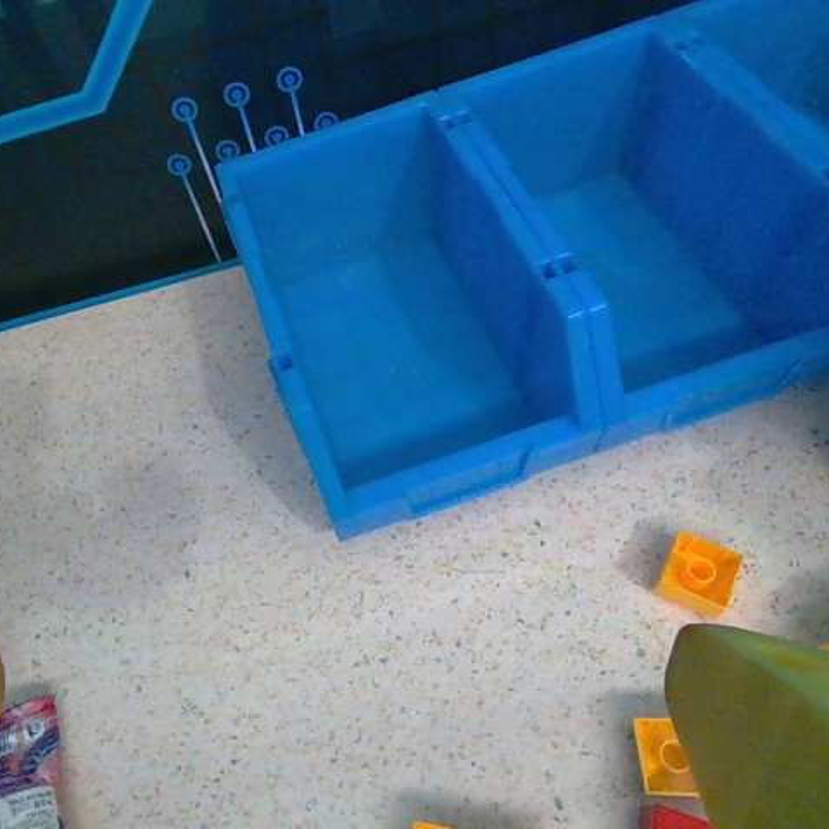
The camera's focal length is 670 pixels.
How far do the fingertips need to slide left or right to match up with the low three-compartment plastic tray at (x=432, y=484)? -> 5.4 centimetres to the right
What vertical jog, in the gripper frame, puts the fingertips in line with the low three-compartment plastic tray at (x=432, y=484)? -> 12.3 centimetres down
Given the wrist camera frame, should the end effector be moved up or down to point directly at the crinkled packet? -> down
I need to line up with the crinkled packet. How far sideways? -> 16.4 centimetres to the left
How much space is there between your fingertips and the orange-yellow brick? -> 32.2 centimetres
